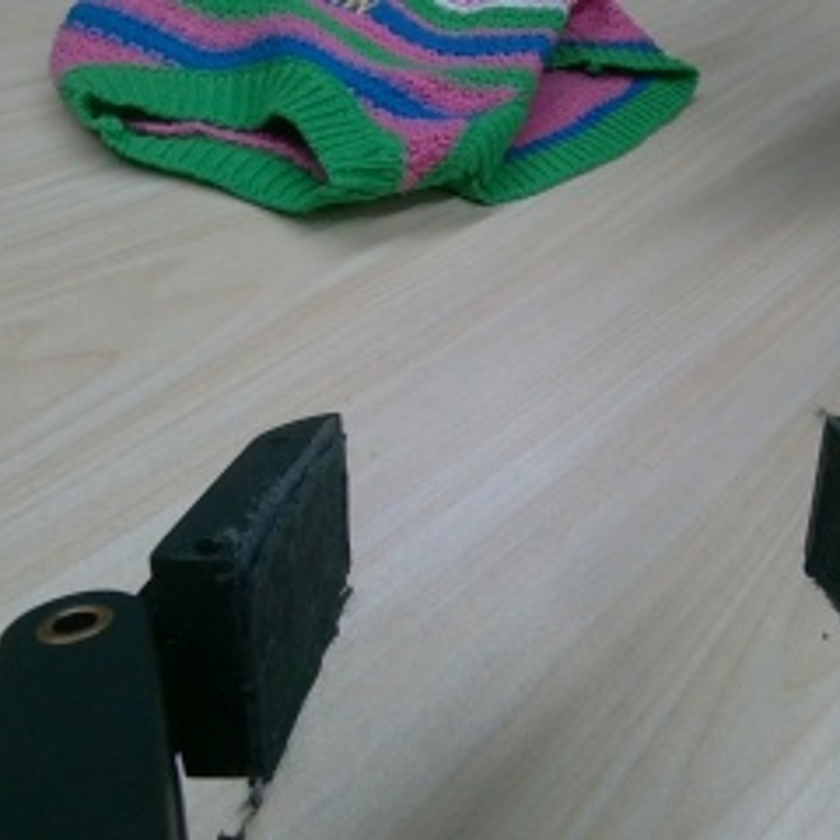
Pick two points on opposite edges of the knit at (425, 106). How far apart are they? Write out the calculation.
Physical size ≈ 22.7 cm
Edge pixels: (68, 106), (684, 106)
Size in the image = 684 − 68 = 616 px
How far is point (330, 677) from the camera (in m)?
0.148
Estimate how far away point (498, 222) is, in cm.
24.9
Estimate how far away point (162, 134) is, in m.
0.242
